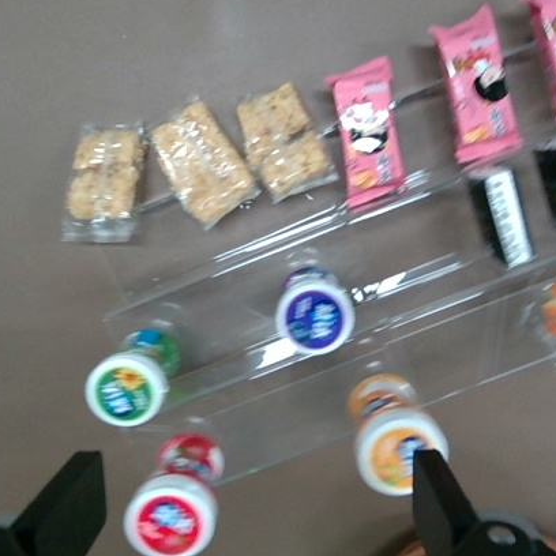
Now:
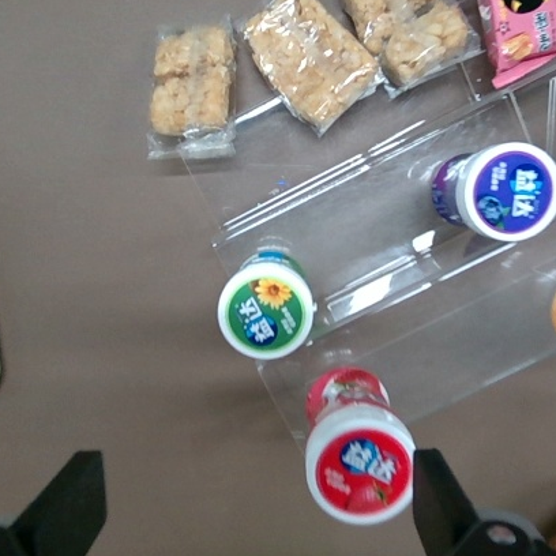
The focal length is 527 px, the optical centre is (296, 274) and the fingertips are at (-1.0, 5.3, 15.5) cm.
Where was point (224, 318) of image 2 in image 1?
[91, 393]
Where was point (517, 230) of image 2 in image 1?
[317, 347]
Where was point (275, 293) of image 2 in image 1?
[131, 379]
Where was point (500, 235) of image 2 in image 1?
[305, 349]
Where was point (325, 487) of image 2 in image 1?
[140, 533]
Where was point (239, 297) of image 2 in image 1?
[102, 380]
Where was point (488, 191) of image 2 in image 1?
[295, 318]
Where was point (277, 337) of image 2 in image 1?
[132, 411]
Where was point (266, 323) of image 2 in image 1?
[123, 401]
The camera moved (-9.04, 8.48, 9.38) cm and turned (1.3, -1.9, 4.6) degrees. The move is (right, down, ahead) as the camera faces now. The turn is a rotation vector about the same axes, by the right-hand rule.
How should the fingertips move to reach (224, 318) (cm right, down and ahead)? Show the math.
In image 1: (91, 393)
Lens distortion: small
With the camera's turn undone = (91, 393) rotated by (-1.3, 1.9, -4.6) degrees = (120, 419)
Parallax in x = 120 - 224 = -104 px
Pixels from centre = 120 - 296 = -176 px
Depth = (focal length * move right - pixels from centre * move ahead) / parallax = (527 * (-9.04) - (-176) * 9.38) / (-104) = (-4764.08 - (-1650.88)) / (-104) = -3113.2 / (-104) = 29.9 cm
Right of the camera = (x - centre x) * depth / focal length = (224 - 296) * 29.9 / 527 = -4.1 cm
Down from the camera = (y - centre y) * depth / focal length = (318 - 274) * 29.9 / 527 = 2.5 cm
Offset = (right, down, depth) - fingertips = (-4.1, 2.5, 29.9) - (-1.0, 5.3, 15.5) = (-3.1, -2.8, 14.4) cm
Would the fingertips close on that exact spot? no
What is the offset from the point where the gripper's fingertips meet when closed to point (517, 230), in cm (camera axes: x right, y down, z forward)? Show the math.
In image 1: (317, 347)
Lens distortion: small
With the camera's turn undone = (317, 347) rotated by (-1.3, 1.9, -4.6) degrees = (341, 357)
Parallax in x = 341 - 517 = -176 px
Pixels from centre = 341 - 296 = 45 px
Depth = (focal length * move right - pixels from centre * move ahead) / parallax = (527 * (-9.04) - 45 * 9.38) / (-176) = (-4764.08 - 422.1) / (-176) = -5186.18 / (-176) = 29.5 cm
Right of the camera = (x - centre x) * depth / focal length = (517 - 296) * 29.5 / 527 = 12.4 cm
Down from the camera = (y - centre y) * depth / focal length = (230 - 274) * 29.5 / 527 = -2.5 cm
Offset = (right, down, depth) - fingertips = (12.4, -2.5, 29.5) - (-1.0, 5.3, 15.5) = (13.4, -7.8, 14.0) cm
Would the fingertips close on that exact spot? no
